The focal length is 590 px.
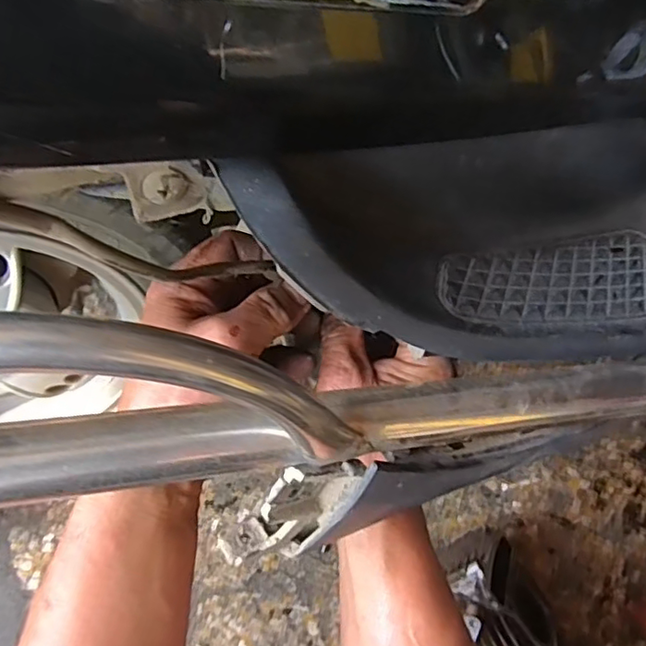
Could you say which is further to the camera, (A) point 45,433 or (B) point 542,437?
(B) point 542,437

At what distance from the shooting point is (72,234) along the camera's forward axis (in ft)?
0.632

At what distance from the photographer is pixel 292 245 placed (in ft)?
0.530

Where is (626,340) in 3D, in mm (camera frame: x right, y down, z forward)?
(124, 7, 241)

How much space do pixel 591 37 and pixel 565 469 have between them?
1.522ft

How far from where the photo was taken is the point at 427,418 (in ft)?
0.639

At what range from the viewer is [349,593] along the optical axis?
29.5cm

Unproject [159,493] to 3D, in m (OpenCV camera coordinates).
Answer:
(-0.072, 0.076, 0.263)

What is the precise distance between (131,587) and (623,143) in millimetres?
290

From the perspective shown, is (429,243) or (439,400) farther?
(429,243)

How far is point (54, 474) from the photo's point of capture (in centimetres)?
15.6

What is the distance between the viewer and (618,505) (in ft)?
2.086

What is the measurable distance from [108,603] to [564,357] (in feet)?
0.695

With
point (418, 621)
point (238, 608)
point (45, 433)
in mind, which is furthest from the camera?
point (238, 608)

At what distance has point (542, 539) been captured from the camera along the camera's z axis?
617 millimetres

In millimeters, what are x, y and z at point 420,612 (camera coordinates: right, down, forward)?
(46, 136, 276)

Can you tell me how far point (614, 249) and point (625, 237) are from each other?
1.7 cm

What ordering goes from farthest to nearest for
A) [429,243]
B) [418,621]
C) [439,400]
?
[418,621] → [429,243] → [439,400]

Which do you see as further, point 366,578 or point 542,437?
point 366,578

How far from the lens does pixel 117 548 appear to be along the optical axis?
25.2cm

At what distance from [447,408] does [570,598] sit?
513 mm

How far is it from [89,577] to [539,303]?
217mm

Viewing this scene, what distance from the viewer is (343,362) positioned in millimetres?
298
